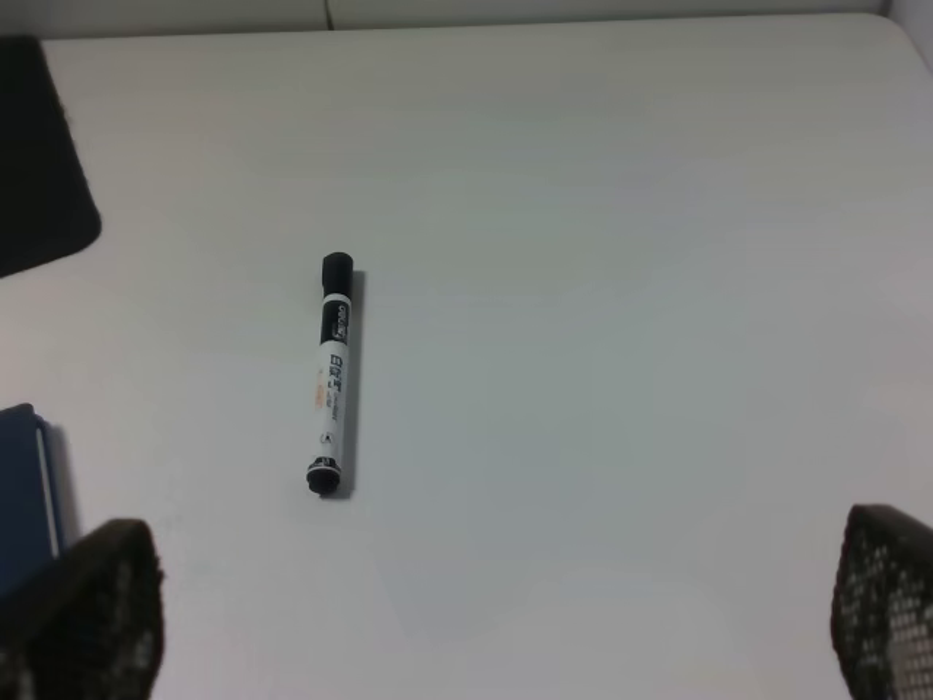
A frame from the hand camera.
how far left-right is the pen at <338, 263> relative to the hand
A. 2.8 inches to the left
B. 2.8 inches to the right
A
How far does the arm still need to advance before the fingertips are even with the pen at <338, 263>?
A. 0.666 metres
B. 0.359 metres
B
